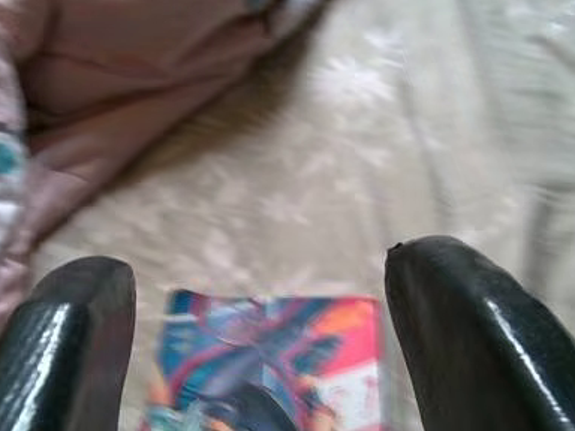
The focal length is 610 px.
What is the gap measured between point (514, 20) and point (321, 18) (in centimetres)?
22.3

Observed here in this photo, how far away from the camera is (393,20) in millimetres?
730

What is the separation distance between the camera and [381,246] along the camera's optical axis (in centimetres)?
48.3

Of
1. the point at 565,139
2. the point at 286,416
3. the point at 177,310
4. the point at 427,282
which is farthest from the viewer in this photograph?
the point at 565,139

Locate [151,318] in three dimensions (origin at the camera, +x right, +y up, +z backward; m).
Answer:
(-0.101, -0.076, -0.439)

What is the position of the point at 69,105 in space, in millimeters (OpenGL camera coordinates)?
(-202, 101, -554)

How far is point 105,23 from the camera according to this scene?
538 millimetres

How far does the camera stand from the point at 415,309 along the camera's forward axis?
9.5 cm

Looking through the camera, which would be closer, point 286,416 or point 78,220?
point 286,416

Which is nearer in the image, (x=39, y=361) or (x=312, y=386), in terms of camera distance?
(x=39, y=361)

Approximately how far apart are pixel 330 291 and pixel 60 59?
1.055 ft

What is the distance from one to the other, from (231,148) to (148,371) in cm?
24.5

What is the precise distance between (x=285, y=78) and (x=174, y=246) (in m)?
0.254

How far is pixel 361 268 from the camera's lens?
46.7cm

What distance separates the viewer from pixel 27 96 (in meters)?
0.550

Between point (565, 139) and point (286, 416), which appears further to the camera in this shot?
point (565, 139)

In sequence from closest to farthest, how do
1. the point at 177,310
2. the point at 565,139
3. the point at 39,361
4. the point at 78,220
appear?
the point at 39,361 → the point at 177,310 → the point at 78,220 → the point at 565,139

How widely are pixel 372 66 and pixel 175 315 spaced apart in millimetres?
374

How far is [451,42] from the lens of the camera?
692 millimetres

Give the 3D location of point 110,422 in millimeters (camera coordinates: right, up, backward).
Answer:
(-25, -30, -83)

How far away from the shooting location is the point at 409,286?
0.099 metres

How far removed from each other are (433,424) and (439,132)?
0.520m

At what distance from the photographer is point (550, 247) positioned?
0.479 meters
